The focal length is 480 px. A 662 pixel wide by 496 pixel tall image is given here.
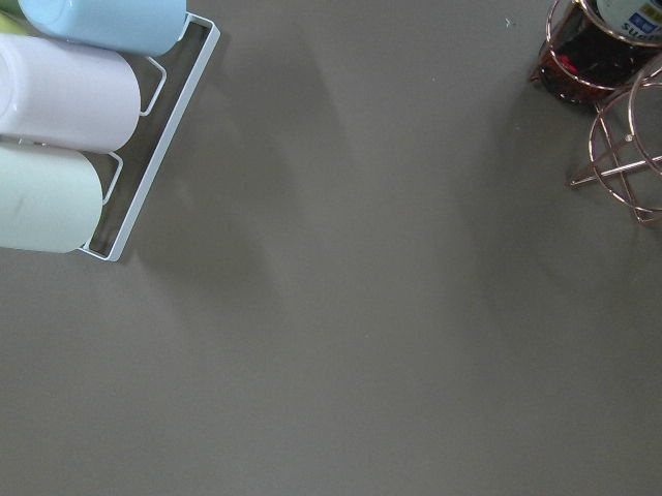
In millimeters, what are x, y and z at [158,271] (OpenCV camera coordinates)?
(-150, 18, 419)

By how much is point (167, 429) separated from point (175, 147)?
0.244 m

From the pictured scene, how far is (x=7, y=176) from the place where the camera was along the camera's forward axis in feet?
0.912

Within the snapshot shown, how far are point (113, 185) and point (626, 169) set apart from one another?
424mm

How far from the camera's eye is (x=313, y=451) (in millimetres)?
384

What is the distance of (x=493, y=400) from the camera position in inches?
14.44

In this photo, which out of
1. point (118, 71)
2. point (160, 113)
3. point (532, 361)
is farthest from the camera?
point (160, 113)

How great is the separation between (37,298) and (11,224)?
17.7 centimetres

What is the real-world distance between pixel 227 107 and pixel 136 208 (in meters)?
0.119

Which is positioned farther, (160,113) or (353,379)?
(160,113)

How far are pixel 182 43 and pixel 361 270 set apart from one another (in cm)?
26.2

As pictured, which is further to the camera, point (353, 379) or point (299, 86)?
point (299, 86)

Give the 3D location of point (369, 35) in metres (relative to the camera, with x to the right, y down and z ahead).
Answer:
(0.033, -0.184, 0.411)

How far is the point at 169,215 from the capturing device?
423mm

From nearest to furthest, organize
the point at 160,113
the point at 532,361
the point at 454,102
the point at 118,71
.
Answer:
the point at 118,71 → the point at 532,361 → the point at 454,102 → the point at 160,113

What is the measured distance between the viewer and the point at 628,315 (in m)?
0.359

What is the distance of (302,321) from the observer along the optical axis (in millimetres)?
395

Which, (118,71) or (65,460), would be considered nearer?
(118,71)

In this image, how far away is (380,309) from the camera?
1.269 ft

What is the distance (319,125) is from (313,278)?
13.0 cm

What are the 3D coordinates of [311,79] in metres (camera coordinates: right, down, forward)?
(-0.017, -0.148, 0.415)

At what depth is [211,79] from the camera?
430 millimetres

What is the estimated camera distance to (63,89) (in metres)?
0.292
